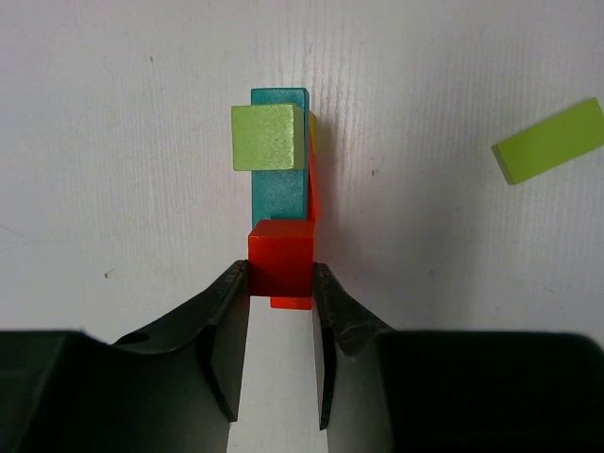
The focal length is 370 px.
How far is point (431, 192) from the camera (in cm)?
21.7
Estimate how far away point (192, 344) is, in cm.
7.0
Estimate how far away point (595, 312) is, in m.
0.21
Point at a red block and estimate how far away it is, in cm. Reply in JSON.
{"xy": [279, 244], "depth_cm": 14.3}
